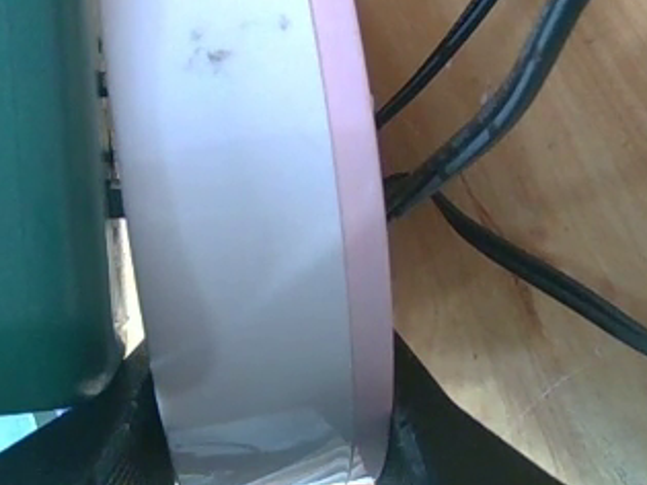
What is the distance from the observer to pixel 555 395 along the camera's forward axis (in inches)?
5.45

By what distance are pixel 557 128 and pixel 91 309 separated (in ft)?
0.244

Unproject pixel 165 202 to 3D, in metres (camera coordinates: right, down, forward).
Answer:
(-0.017, -0.004, 0.094)

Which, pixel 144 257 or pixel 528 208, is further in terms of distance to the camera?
pixel 528 208

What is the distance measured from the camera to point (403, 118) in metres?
0.156

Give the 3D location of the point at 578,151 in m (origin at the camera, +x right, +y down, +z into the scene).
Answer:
(0.036, -0.013, 0.125)

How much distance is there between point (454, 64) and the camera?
0.143 metres

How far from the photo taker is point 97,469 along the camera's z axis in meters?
0.087

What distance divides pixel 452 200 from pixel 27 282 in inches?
3.31

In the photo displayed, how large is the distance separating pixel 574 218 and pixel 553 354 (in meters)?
0.023

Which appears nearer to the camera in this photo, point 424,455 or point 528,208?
point 424,455

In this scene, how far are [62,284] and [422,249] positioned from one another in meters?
0.087

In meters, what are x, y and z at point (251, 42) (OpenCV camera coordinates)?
(-0.008, -0.022, 0.095)

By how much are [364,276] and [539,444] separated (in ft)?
0.204

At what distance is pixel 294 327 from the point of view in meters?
0.099

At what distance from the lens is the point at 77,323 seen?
0.277 ft

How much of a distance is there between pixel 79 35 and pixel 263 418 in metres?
0.047

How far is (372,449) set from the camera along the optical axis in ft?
0.363

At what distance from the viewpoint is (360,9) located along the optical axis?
0.161 metres

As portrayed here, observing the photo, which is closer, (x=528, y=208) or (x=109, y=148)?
(x=109, y=148)

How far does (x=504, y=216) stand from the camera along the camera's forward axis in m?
0.140
